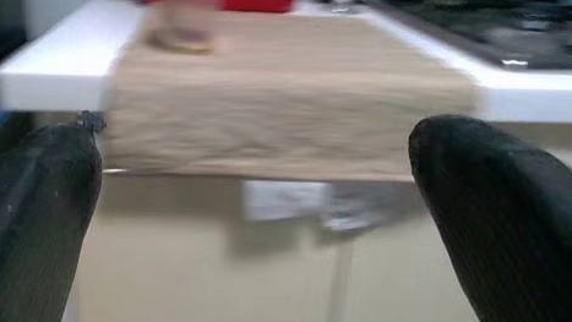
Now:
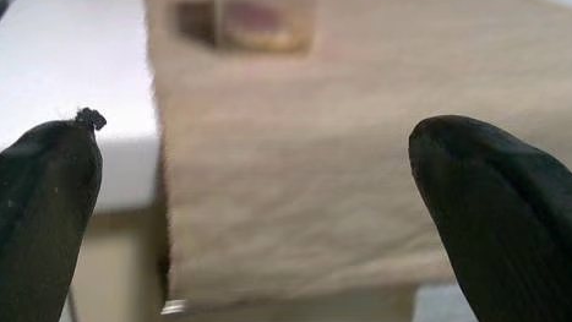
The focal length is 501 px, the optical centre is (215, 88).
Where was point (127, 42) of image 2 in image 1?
[115, 43]
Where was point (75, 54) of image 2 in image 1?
[84, 46]
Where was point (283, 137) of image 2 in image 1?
[167, 81]
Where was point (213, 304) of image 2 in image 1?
[129, 168]
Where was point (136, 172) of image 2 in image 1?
[96, 92]
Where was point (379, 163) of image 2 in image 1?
[217, 101]
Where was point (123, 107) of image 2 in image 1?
[96, 65]
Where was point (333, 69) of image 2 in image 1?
[217, 61]
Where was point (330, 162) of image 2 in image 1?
[190, 96]
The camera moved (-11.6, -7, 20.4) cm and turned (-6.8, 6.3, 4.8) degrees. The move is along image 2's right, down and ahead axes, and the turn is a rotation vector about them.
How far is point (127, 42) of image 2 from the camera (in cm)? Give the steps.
In image 1: (115, 43)
Lens distortion: small
With the camera's turn undone = (115, 43) rotated by (6.8, -6.3, -4.8) degrees = (48, -9)
Shift in x = 48 - 127 = -79 px
Pixels from centre = 48 - 215 = -167 px
Depth = (focal length * move right - pixels from centre * move ahead) / shift = (501 * (-11.6) - (-167) * 20.4) / (-79) = (-5811.6 - (-3406.8)) / (-79) = -2404.8 / (-79) = 30.4 cm
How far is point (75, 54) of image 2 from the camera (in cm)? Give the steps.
In image 1: (84, 46)
Lens distortion: small
With the camera's turn undone = (84, 46) rotated by (6.8, -6.3, -4.8) degrees = (15, -3)
Shift in x = 15 - 75 = -60 px
Pixels from centre = 15 - 215 = -200 px
Depth = (focal length * move right - pixels from centre * move ahead) / shift = (501 * (-11.6) - (-200) * 20.4) / (-60) = (-5811.6 - (-4080)) / (-60) = -1731.6 / (-60) = 28.9 cm
